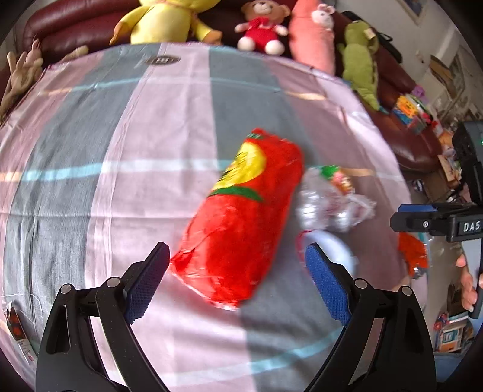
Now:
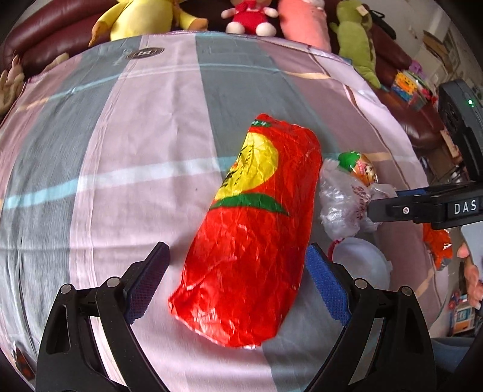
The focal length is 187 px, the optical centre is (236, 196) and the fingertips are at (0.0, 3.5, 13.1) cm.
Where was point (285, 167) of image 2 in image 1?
[270, 170]
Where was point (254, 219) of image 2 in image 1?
[241, 204]
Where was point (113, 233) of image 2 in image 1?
[130, 207]
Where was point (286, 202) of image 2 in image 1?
[267, 196]
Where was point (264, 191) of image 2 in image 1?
[251, 185]
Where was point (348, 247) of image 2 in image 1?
[316, 237]
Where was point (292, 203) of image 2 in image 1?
[272, 197]
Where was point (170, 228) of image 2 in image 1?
[176, 207]
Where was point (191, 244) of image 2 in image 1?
[191, 220]
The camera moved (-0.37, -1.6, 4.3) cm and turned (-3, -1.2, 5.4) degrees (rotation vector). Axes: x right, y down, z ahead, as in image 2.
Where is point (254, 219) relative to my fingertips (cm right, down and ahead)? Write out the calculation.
Same point in image 1: (241, 204)
Lens distortion: small
Corrected for the turn = (241, 204) rotated by (3, 1.2, -5.4) degrees = (245, 194)
Parallax in y = 194 - 219 = -25 px
Pixels from centre = 194 - 196 = -2 px
Depth = (focal length * move down - pixels from centre * move ahead) / parallax = (187 * (-1.6) - (-2) * 4.3) / (-25) = (-299.2 - (-8.6)) / (-25) = -290.6 / (-25) = 11.6 cm
Right of the camera = (x - centre x) * depth / focal length = (254 - 236) * 11.6 / 187 = 1.1 cm
Down from the camera = (y - centre y) * depth / focal length = (219 - 196) * 11.6 / 187 = 1.4 cm
From the fingertips = (right, down, depth) - fingertips = (1.1, 1.4, 11.6) - (0.0, 3.5, 13.1) = (1.1, -2.1, -1.5) cm
Between the fingers? no
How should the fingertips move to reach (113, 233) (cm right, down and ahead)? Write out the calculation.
Same point in image 1: (130, 207)
Lens distortion: too large to triangulate
Depth by eye ≈ 11.5 cm
Right of the camera ≈ -9.1 cm
Down from the camera ≈ 2.8 cm
From the fingertips = (right, down, depth) - fingertips = (-9.1, 2.8, 11.5) - (0.0, 3.5, 13.1) = (-9.1, -0.7, -1.6) cm
Between the fingers? no
